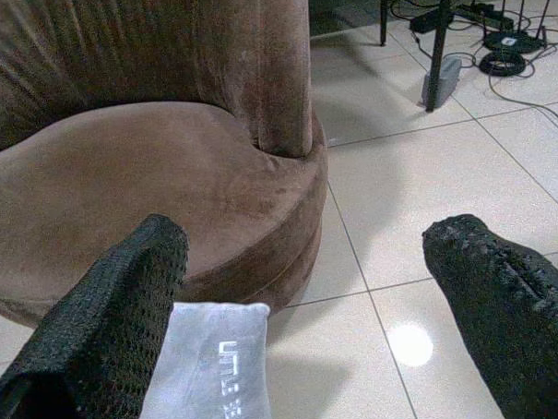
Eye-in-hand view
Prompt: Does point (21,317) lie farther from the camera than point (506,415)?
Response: Yes

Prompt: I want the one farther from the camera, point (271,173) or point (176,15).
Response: Point (176,15)

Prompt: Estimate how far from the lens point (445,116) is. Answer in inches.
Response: About 50.5 inches

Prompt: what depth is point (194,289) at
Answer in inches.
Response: About 22.6 inches

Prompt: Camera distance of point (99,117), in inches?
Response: About 33.0 inches

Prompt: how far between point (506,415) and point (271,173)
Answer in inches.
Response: About 23.0 inches

